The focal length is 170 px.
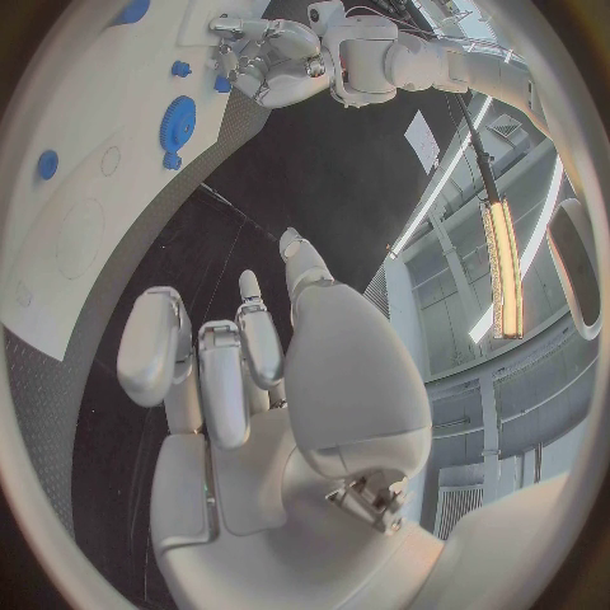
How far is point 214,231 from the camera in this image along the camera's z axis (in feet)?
2.72

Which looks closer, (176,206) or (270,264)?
(176,206)

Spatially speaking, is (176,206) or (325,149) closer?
(176,206)

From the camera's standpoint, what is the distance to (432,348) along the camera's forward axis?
2.24 metres

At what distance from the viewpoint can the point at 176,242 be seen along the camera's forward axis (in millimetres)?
682

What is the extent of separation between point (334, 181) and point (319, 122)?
28.7 centimetres

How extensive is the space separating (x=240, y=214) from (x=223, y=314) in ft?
1.71

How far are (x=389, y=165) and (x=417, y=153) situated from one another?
232 mm

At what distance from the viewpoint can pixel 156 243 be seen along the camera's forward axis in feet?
2.01

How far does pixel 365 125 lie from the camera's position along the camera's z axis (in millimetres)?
724

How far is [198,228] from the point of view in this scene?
0.78 meters

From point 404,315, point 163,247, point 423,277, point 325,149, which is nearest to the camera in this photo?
point 163,247

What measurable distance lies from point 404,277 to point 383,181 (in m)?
2.30

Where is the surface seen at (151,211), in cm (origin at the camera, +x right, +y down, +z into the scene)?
(-21.7, -11.0, 18.3)

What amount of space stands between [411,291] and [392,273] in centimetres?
68.9

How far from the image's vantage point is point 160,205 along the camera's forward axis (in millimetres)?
200

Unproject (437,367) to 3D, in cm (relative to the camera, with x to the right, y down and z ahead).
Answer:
(211.5, 77.6, 203.7)

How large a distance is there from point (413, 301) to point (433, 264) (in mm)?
711

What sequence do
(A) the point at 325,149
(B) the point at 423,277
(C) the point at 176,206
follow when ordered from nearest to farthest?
(C) the point at 176,206, (A) the point at 325,149, (B) the point at 423,277

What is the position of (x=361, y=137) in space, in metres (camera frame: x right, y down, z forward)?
(0.358, -0.762, 0.764)

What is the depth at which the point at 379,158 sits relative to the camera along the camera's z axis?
32.17 inches

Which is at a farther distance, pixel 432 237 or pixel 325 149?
pixel 432 237

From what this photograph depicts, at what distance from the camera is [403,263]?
294.1 centimetres
